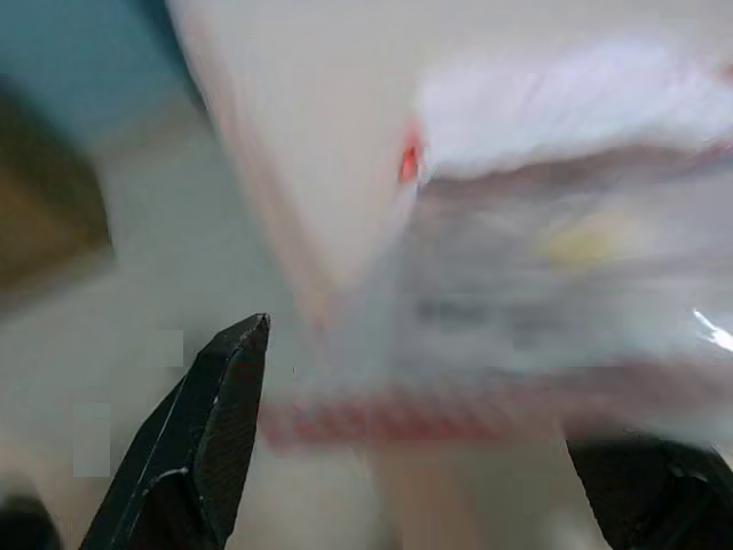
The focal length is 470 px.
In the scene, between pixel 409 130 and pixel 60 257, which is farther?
pixel 60 257

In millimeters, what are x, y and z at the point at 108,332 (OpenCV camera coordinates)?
(-445, 110, 791)

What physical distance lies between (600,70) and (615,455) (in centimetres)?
17.8

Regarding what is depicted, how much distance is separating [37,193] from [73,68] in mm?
232

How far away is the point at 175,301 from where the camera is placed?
79.3 cm

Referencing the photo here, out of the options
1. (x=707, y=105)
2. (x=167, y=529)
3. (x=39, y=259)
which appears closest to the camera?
(x=167, y=529)

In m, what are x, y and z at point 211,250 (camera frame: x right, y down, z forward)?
(-0.280, -0.033, 0.830)

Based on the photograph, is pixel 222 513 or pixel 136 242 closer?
pixel 222 513

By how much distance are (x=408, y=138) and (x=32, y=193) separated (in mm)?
801

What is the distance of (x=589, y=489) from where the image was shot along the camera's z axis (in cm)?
8.7

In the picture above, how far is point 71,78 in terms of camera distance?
32.11 inches

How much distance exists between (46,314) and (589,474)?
0.960m

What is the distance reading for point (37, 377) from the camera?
78.1cm

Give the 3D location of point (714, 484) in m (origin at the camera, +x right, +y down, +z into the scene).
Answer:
(0.048, 0.030, 0.064)

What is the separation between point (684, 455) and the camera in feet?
0.221

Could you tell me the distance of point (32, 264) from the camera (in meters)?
0.788

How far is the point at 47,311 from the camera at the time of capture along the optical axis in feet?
2.707

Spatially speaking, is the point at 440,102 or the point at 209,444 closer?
the point at 209,444

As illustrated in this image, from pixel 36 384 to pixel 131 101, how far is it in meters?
0.529

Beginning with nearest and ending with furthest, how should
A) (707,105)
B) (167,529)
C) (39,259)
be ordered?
(167,529) < (707,105) < (39,259)

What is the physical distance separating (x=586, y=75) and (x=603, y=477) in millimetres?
176

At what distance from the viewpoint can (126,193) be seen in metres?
0.937

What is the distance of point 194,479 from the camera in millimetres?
66
